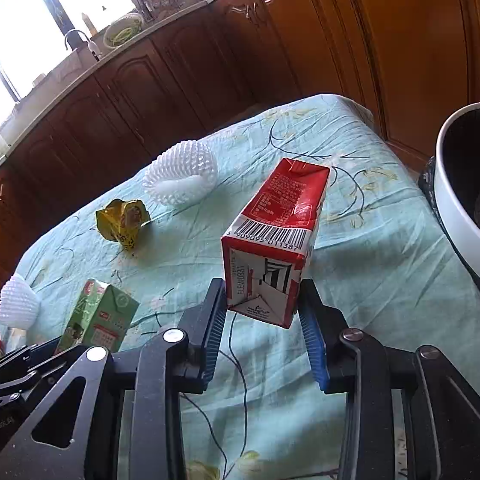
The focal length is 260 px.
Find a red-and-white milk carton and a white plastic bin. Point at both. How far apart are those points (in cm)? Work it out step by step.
Red-and-white milk carton: at (274, 235), depth ≈ 10.3 cm
White plastic bin: at (464, 218), depth ≈ 11.5 cm
Gap in the image plane ≈ 10.9 cm
Depth gap = 11.5 - 10.3 = 1.2 cm
Total distance = √(gap in the image plane² + depth gap²) = √(10.9² + 1.2²) = 11.0 cm
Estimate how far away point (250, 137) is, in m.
0.328
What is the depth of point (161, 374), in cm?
6.1
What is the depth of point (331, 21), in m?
0.560
